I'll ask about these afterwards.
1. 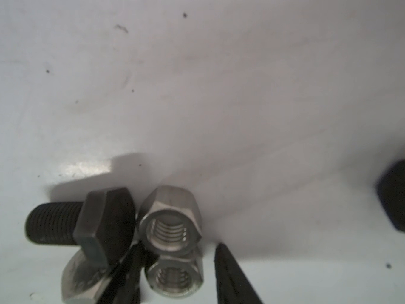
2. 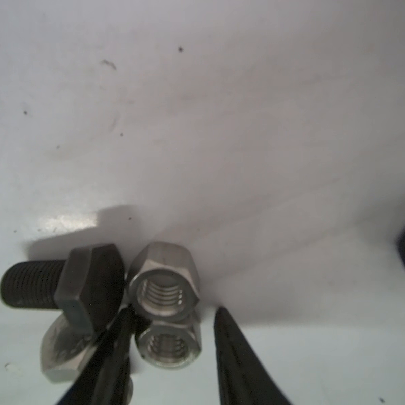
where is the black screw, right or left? left
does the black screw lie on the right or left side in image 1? left
